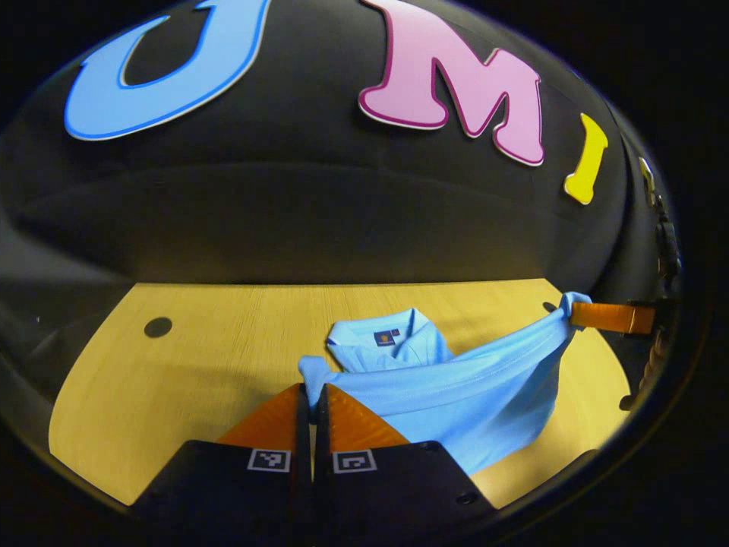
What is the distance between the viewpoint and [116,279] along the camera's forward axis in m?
0.267

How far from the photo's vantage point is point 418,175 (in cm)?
29.5

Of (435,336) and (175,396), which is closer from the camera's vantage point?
(175,396)

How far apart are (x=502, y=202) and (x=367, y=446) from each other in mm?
436

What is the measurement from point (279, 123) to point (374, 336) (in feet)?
1.116

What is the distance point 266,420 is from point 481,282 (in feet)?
1.891

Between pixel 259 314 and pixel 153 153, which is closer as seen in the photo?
pixel 153 153

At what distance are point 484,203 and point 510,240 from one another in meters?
0.152

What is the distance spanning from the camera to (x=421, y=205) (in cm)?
33.8

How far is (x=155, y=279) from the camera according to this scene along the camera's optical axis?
299 mm

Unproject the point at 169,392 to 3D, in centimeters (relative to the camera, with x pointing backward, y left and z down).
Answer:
(-19.3, 23.1, 17.0)

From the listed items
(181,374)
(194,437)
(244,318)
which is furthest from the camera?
(244,318)

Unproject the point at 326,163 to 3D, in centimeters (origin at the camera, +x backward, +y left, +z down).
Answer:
(-25.0, 3.8, -14.3)

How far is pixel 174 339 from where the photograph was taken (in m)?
0.266

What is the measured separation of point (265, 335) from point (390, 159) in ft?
1.049

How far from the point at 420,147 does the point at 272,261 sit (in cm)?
27.8

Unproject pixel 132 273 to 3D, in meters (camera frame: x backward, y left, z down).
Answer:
(-0.270, 0.385, -0.003)

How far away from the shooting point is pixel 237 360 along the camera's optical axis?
0.888 feet

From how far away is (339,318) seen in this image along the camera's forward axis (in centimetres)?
38.1

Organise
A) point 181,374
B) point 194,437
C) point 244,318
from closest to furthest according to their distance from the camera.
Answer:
point 194,437, point 181,374, point 244,318

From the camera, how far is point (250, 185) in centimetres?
24.4

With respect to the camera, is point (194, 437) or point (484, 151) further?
point (484, 151)

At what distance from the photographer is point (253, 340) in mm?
307
